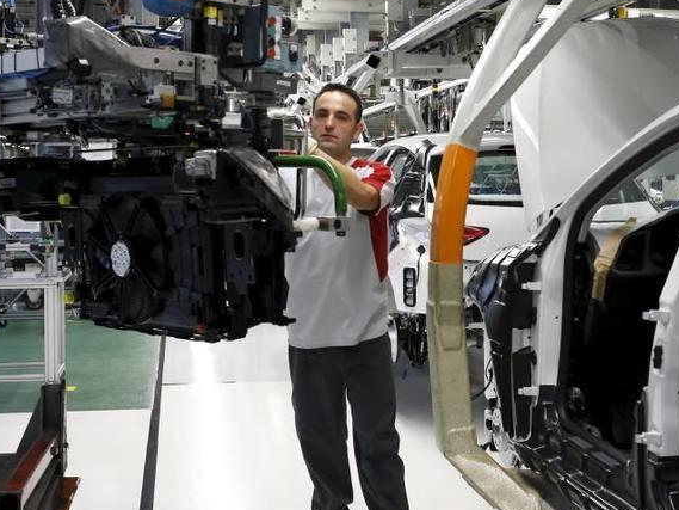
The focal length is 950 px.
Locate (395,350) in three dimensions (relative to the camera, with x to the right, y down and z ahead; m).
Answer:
(0.41, 0.69, 6.87)

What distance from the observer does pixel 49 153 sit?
338 cm

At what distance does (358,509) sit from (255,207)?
7.46ft

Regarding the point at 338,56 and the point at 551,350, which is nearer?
the point at 551,350

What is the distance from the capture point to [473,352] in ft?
25.7

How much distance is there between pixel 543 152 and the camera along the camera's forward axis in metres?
4.33

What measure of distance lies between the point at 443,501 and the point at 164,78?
2.71 metres

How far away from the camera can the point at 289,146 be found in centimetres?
846

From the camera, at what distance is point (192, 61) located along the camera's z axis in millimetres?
2517

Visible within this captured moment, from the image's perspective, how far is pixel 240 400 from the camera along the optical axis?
6.35 metres

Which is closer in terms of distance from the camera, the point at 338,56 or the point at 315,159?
the point at 315,159

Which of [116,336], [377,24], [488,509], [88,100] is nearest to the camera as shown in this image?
[88,100]

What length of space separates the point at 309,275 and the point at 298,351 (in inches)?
12.2

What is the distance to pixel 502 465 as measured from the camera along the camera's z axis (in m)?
3.72

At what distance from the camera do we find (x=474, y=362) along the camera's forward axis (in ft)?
24.8

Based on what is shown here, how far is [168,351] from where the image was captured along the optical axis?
8.06 m

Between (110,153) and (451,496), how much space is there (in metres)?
2.39

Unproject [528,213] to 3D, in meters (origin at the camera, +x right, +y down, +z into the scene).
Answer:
(0.86, -0.19, 4.28)

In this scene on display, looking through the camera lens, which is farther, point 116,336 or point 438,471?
point 116,336

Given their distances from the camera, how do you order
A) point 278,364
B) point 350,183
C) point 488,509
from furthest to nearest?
point 278,364 → point 488,509 → point 350,183

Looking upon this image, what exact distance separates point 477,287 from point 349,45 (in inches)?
274

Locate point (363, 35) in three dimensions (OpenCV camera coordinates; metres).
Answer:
(0.27, -2.43, 10.52)

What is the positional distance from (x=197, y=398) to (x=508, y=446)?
10.7 ft
